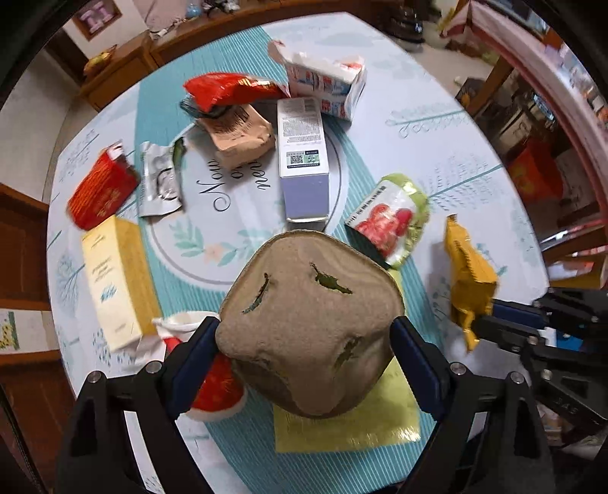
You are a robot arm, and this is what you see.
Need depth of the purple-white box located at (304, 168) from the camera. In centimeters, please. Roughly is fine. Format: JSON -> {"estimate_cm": 16}
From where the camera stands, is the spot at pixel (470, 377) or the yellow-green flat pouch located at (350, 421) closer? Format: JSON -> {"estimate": "spot at pixel (470, 377)"}
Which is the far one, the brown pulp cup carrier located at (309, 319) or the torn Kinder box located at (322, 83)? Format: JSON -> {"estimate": "torn Kinder box"}
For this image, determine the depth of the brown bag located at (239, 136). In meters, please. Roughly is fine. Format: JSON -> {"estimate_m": 0.17}
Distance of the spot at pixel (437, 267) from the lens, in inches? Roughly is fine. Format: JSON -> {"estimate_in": 7}
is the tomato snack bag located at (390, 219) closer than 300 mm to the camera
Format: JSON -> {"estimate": true}
